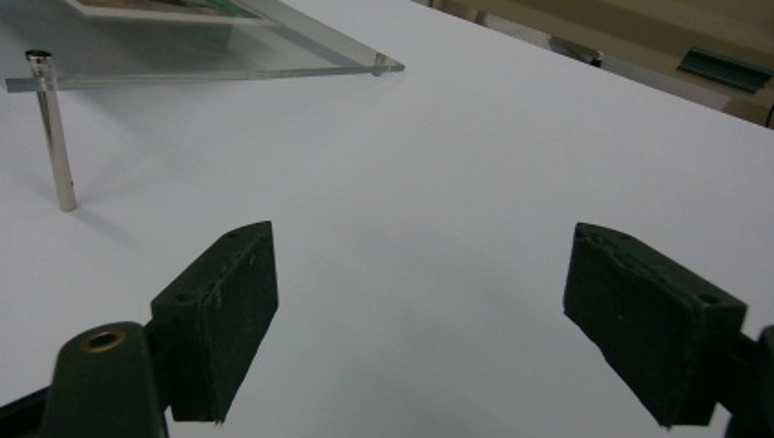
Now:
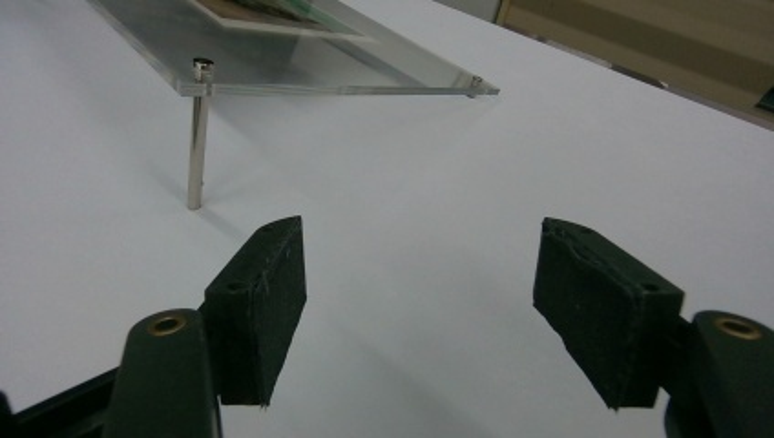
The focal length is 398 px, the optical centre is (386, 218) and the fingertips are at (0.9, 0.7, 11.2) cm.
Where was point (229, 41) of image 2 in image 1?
[92, 30]
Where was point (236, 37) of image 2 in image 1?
[100, 26]
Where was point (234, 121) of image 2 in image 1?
[112, 113]
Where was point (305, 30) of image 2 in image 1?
[189, 15]
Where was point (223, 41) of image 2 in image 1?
[85, 30]
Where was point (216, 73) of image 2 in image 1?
[58, 66]
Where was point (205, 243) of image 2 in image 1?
[87, 248]
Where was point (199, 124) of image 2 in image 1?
[50, 121]
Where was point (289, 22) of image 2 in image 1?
[172, 8]
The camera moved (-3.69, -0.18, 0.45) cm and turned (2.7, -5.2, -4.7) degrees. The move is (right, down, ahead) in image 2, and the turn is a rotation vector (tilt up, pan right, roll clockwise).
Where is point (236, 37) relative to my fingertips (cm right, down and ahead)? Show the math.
Same point in image 1: (100, 26)
Lens distortion: small
Without the rotation = (100, 26) rotated by (-2.7, 5.2, 4.7) degrees = (171, 39)
Parallax in x = 171 − 236 = -65 px
Pixels from centre = 171 − 386 = -215 px
Depth = (focal length × move right − pixels from centre × move ahead) ÷ parallax = (398 × (-3.69) − (-215) × 0.45) ÷ (-65) = (-1468.62 − (-96.75)) ÷ (-65) = -1371.87 ÷ (-65) = 21.1 cm
Right of the camera = (x − centre x) × depth ÷ focal length = (236 − 386) × 21.1 ÷ 398 = -8.0 cm
Down from the camera = (y − centre y) × depth ÷ focal length = (37 − 218) × 21.1 ÷ 398 = -9.6 cm
Offset = (right, down, depth) − fingertips = (-8.0, -9.6, 21.1) − (0.9, 0.7, 11.2) = (-8.9, -10.3, 9.9) cm
If I closed now, would that point be between the fingertips? no
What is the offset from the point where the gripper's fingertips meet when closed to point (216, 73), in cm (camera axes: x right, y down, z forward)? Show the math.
Same point in image 1: (58, 66)
Lens distortion: small
Without the rotation = (58, 66) rotated by (-2.7, 5.2, 4.7) degrees = (131, 73)
Parallax in x = 131 − 216 = -85 px
Pixels from centre = 131 − 386 = -255 px
Depth = (focal length × move right − pixels from centre × move ahead) ÷ parallax = (398 × (-3.69) − (-255) × 0.45) ÷ (-85) = (-1468.62 − (-114.75)) ÷ (-85) = -1353.87 ÷ (-85) = 15.9 cm
Right of the camera = (x − centre x) × depth ÷ focal length = (216 − 386) × 15.9 ÷ 398 = -6.8 cm
Down from the camera = (y − centre y) × depth ÷ focal length = (73 − 218) × 15.9 ÷ 398 = -5.8 cm
Offset = (right, down, depth) − fingertips = (-6.8, -5.8, 15.9) − (0.9, 0.7, 11.2) = (-7.7, -6.5, 4.7) cm
If I closed now, would that point be between the fingertips? no
